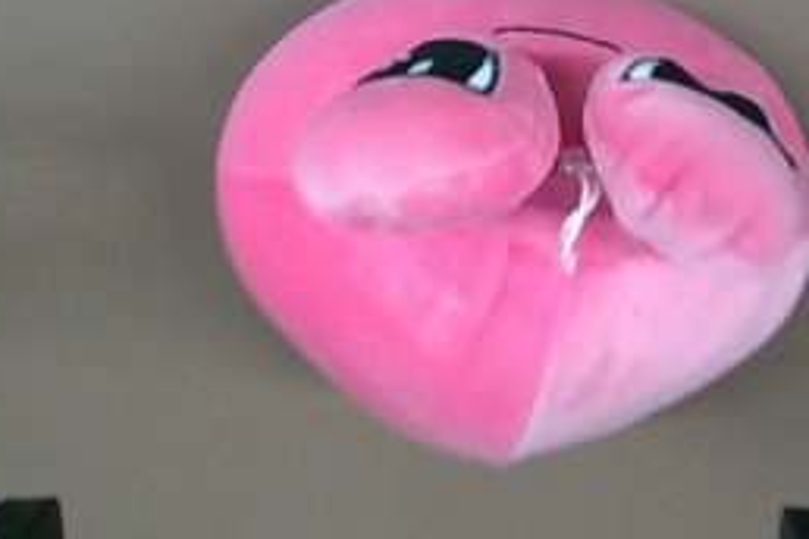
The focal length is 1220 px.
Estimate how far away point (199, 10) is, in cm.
44.0
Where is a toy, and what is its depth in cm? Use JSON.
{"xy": [440, 264], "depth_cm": 30.5}
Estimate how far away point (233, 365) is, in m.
0.464
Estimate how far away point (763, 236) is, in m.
0.259
